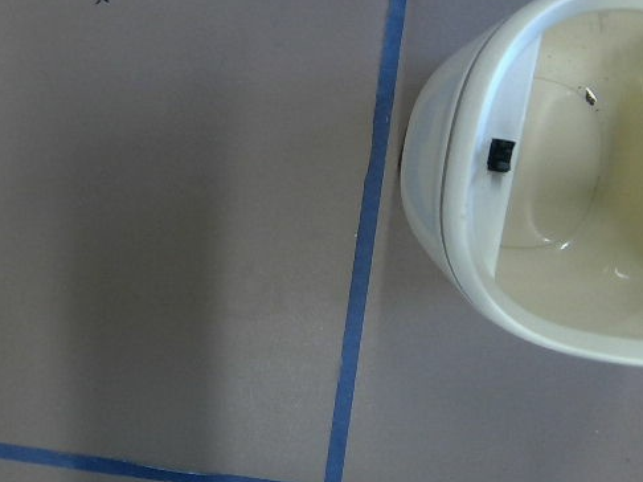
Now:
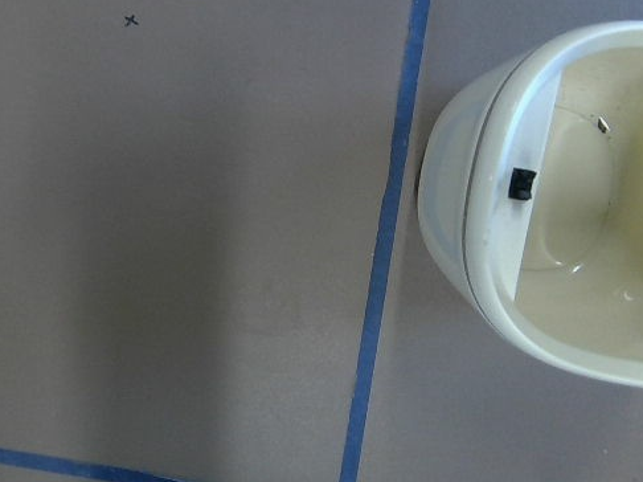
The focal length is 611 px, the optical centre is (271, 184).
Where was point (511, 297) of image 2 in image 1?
[491, 273]
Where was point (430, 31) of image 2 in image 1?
[411, 2]
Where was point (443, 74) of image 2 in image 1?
[426, 48]
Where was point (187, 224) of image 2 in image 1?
[164, 208]
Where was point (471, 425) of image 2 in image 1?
[460, 407]
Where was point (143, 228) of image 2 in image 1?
[120, 212]
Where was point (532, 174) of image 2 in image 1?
[511, 144]
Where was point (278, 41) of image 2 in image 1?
[254, 16]
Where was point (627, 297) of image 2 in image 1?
[617, 273]
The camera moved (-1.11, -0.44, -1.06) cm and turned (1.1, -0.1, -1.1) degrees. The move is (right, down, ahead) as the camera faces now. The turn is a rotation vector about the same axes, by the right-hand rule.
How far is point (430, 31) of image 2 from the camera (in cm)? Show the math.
Same point in image 1: (411, 2)
Lens distortion: small
With the camera's turn undone = (411, 2) rotated by (-1.1, 0.1, 1.1) degrees = (415, 17)
Parallax in x = 415 − 430 = -15 px
Pixels from centre = 415 − 271 = 144 px
Depth = (focal length × move right − pixels from centre × move ahead) ÷ parallax = (611 × (-1.11) − 144 × (-1.06)) ÷ (-15) = (-678.21 − (-152.64)) ÷ (-15) = -525.57 ÷ (-15) = 35.0 cm
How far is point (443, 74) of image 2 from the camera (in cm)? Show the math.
Same point in image 1: (426, 48)
Lens distortion: small
With the camera's turn undone = (426, 48) rotated by (-1.1, 0.1, 1.1) degrees = (429, 63)
Parallax in x = 429 − 443 = -14 px
Pixels from centre = 429 − 271 = 158 px
Depth = (focal length × move right − pixels from centre × move ahead) ÷ parallax = (611 × (-1.11) − 158 × (-1.06)) ÷ (-14) = (-678.21 − (-167.48)) ÷ (-14) = -510.73 ÷ (-14) = 36.5 cm
